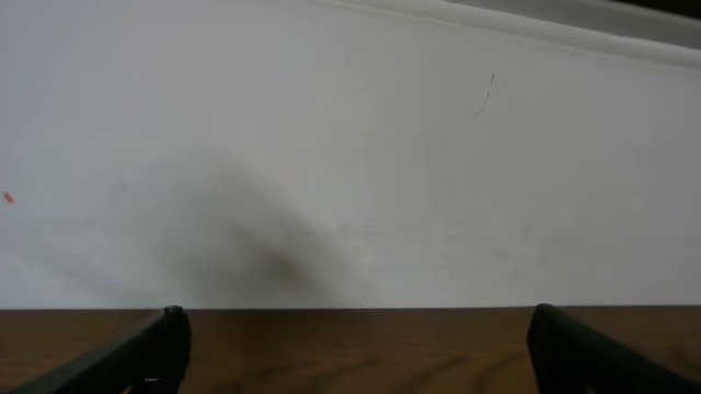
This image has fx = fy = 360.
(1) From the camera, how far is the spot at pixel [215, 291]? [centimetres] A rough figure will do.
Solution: Estimated at 40 centimetres.
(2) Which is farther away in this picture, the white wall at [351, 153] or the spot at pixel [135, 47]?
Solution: That's the white wall at [351, 153].
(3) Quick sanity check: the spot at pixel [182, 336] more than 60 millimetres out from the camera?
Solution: Yes
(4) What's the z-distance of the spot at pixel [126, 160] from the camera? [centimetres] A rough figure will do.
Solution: I'd say 28 centimetres.
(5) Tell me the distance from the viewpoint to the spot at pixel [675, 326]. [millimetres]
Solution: Somewhere near 558 millimetres.
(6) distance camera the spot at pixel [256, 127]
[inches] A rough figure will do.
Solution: Maybe 11 inches.
